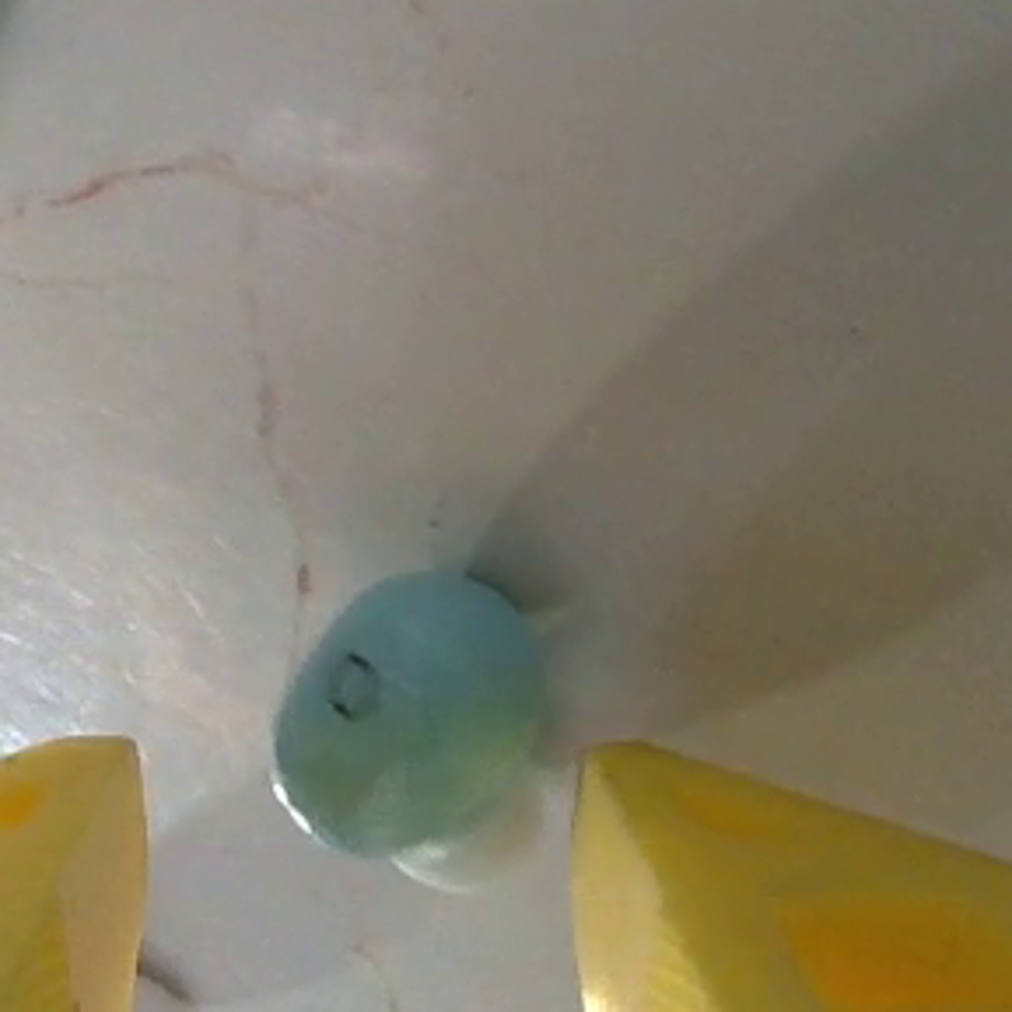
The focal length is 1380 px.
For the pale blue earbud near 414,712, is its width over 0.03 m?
No.

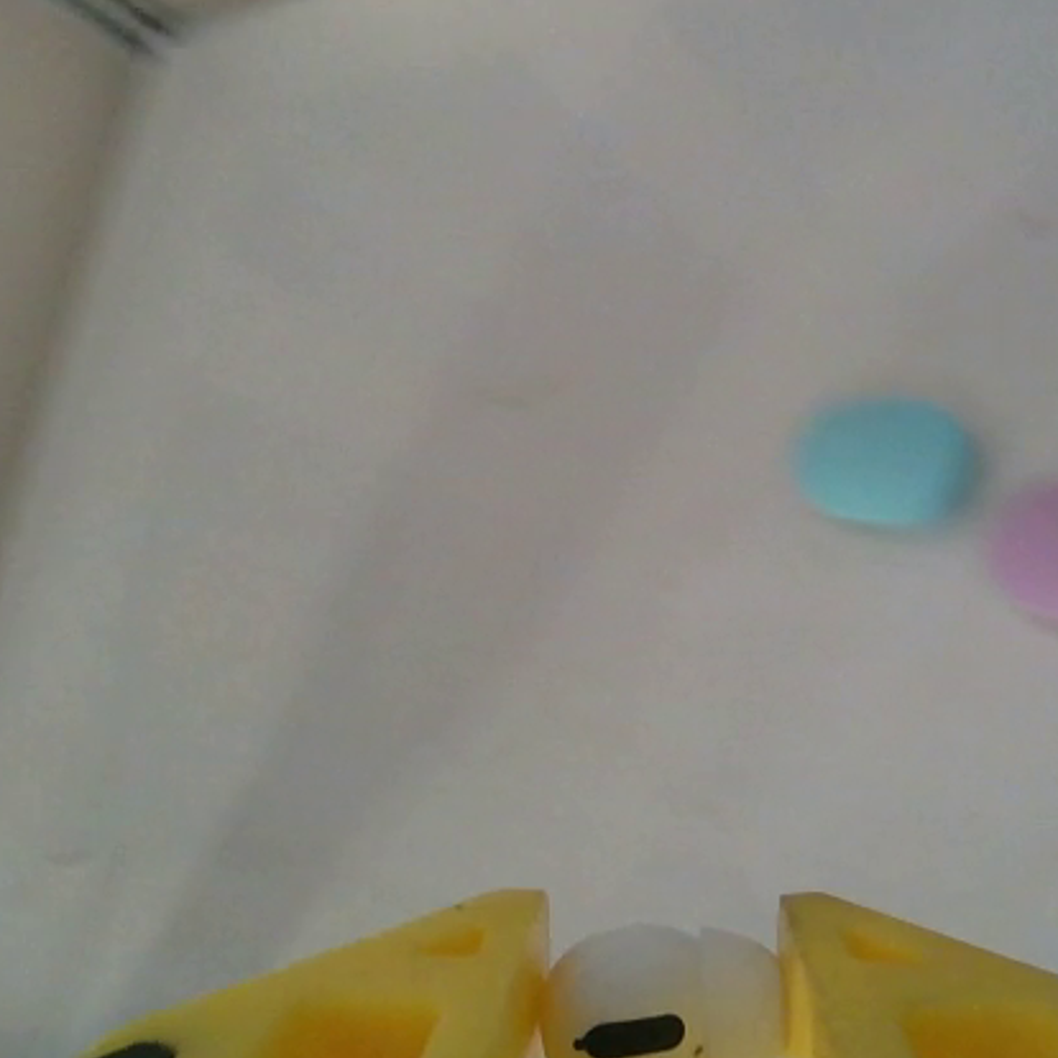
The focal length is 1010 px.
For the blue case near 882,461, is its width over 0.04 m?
Yes.

